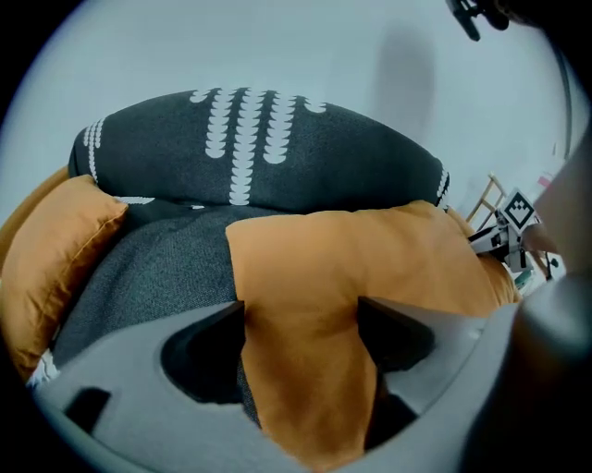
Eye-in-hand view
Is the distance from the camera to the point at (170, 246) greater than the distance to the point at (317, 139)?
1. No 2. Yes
1
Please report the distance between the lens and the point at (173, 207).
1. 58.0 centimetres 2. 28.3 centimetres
2
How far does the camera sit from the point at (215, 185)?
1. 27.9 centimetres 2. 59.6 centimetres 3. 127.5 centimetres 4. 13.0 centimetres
1
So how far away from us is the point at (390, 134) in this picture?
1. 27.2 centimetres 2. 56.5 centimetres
1
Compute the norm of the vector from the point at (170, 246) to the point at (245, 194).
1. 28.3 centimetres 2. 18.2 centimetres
2
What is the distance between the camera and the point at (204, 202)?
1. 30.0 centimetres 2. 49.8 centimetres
1
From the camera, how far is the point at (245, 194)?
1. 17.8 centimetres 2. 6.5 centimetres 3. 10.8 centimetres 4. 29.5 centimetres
4
